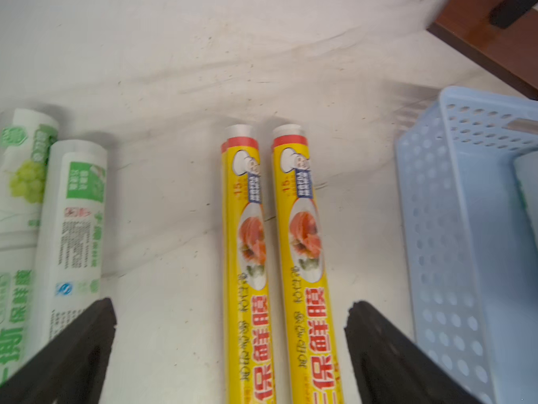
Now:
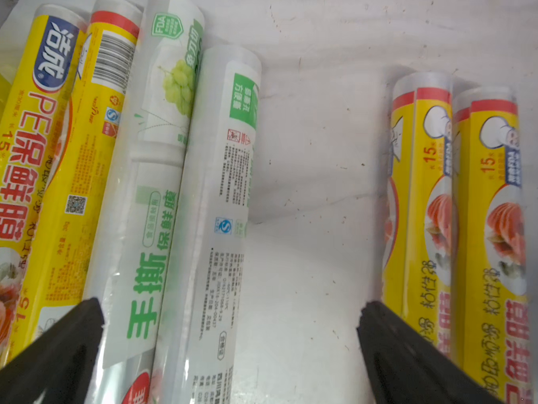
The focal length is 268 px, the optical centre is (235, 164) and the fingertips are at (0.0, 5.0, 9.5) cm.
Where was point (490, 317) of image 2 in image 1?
[297, 306]
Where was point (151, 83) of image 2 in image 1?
out of view
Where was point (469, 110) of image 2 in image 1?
[273, 145]
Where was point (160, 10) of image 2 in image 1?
[5, 125]
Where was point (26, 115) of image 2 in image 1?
out of view
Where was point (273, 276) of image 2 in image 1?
[137, 318]
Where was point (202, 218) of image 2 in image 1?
[45, 287]
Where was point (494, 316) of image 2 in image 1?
[299, 304]
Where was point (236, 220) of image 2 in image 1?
[78, 281]
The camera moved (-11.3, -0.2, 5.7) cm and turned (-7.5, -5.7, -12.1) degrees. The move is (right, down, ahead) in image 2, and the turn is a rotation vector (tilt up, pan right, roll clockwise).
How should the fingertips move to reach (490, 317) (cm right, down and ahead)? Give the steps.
Match in image 1: (297, 306)
Lens distortion: small
Without the rotation = (297, 306) rotated by (7.5, 5.7, 12.1) degrees = (294, 278)
Shift in x = 294 − 490 = -196 px
Pixels from centre = 294 − 235 = 59 px
Depth = (focal length × move right − pixels from centre × move ahead) / shift = (268 × (-11.3) − 59 × 5.7) / (-196) = (-3028.4 − 336.3) / (-196) = -3364.7 / (-196) = 17.2 cm
Right of the camera ≈ 16.5 cm
Down from the camera ≈ 9.2 cm
Offset = (right, down, depth) − fingertips = (16.5, 9.2, 17.2) − (0.0, 5.0, 9.5) = (16.5, 4.2, 7.7) cm
Between the fingers? no
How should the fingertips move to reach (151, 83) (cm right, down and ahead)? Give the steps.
Match in image 1: out of view, so can't triangulate
Depth ≈ 17.9 cm
Right of the camera ≈ -5.6 cm
Down from the camera ≈ -5.0 cm
Offset = (right, down, depth) − fingertips = (-5.6, -5.0, 17.9) − (0.0, 5.0, 9.5) = (-5.6, -10.0, 8.4) cm
Between the fingers? no
